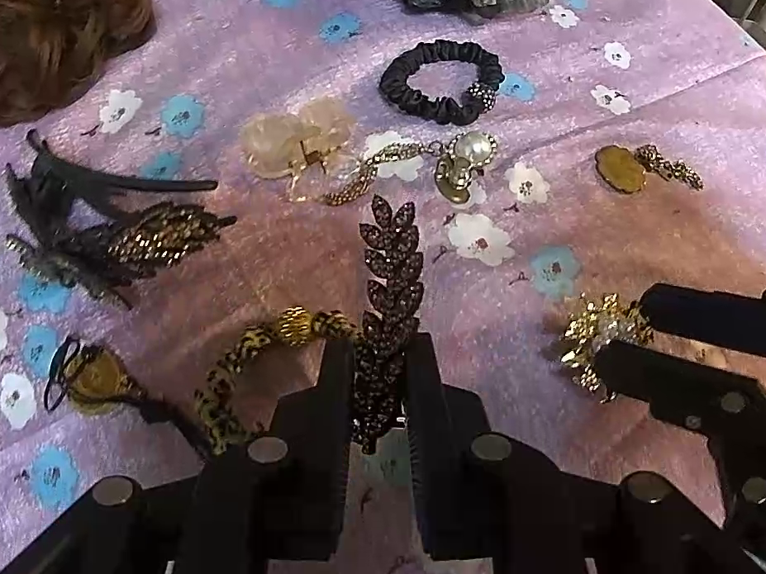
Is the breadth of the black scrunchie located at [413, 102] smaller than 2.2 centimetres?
No

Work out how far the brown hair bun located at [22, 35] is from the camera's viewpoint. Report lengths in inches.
Approx. 6.9 inches

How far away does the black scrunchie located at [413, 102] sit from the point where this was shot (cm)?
Approx. 21.1 centimetres

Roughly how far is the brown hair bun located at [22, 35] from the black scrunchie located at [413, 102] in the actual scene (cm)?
Approx. 18.2 centimetres

